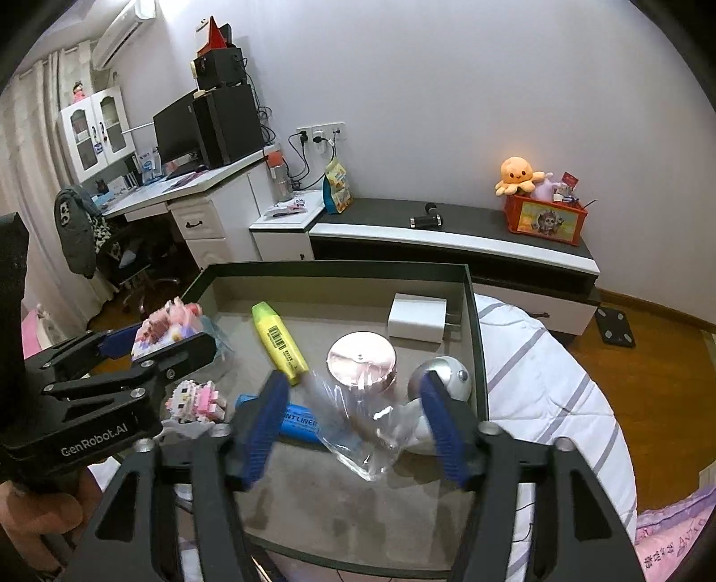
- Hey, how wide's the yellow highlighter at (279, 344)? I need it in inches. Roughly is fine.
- about 1 in
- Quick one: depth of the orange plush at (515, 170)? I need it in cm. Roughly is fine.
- about 79 cm
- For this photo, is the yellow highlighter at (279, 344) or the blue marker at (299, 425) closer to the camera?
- the blue marker
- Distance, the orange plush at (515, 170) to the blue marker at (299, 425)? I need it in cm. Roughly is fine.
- about 105 cm
